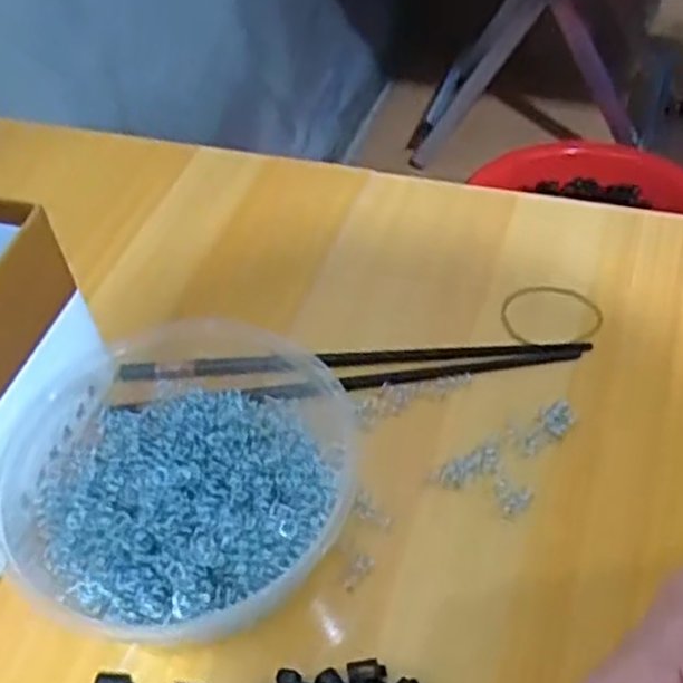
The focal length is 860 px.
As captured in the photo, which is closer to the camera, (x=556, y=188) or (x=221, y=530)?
(x=221, y=530)

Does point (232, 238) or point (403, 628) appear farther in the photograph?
point (232, 238)

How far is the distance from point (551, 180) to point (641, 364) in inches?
33.69

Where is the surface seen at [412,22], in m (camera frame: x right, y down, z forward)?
(0.115, -0.515, 1.396)

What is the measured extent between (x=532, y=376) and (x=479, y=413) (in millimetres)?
36

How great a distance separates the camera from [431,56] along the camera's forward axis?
1469 millimetres

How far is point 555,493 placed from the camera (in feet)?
1.23

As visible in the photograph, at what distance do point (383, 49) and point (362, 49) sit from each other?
0.257 ft

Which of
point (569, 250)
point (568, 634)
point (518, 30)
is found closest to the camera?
point (568, 634)

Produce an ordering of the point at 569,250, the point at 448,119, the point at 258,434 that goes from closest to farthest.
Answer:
the point at 258,434
the point at 569,250
the point at 448,119

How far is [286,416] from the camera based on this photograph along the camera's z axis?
384 millimetres

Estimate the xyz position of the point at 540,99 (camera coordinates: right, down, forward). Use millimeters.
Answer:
(336, -408, 1451)

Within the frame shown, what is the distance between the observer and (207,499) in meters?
0.35

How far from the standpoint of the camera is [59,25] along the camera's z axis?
2.308 feet

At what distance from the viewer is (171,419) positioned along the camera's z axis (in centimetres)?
38.4

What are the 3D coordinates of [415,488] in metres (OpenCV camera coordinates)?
(0.033, 0.065, 0.380)

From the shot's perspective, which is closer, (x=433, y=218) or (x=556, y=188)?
(x=433, y=218)

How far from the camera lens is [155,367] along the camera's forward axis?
1.438ft

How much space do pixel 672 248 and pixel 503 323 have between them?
11.0 centimetres

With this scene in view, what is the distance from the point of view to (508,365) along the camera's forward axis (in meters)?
0.43

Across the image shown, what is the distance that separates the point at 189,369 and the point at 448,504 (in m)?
0.15

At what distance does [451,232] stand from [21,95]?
0.38 m

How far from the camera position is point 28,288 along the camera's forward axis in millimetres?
378
